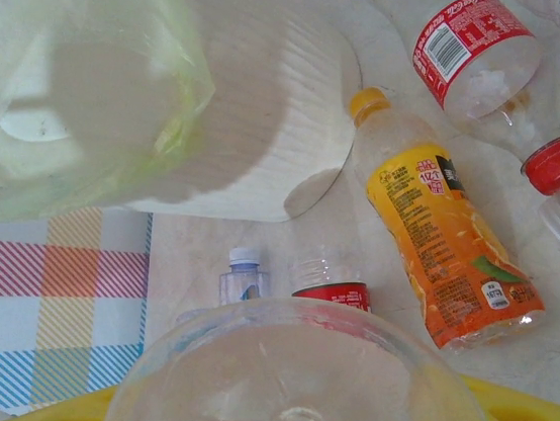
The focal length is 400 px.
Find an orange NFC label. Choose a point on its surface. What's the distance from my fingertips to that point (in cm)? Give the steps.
Where the fingertips would meet: pixel (288, 391), depth ~ 9.3 cm
Orange NFC label: pixel (467, 285), depth ~ 21.9 cm
Forward = object depth - fingertip depth = 21.9 - 9.3 = 12.6 cm
Right of the fingertips ~ 10.1 cm
Down from the fingertips ~ -1.0 cm
Total distance = sqrt(forward**2 + right**2 + down**2) = sqrt(12.6**2 + 10.1**2 + (-1.0)**2) = 16.2 cm
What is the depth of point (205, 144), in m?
0.278
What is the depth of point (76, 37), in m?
0.197
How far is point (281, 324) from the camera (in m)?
0.078
